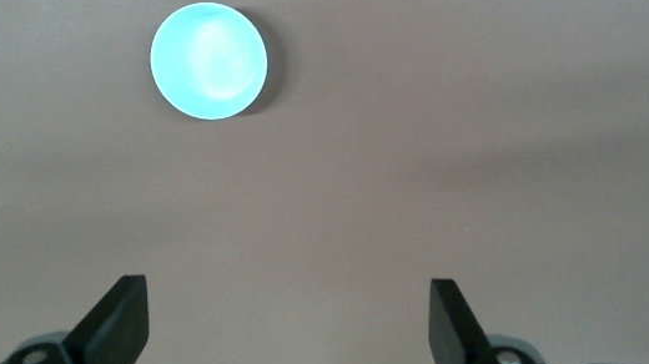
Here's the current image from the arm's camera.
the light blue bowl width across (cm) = 12
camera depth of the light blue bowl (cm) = 53
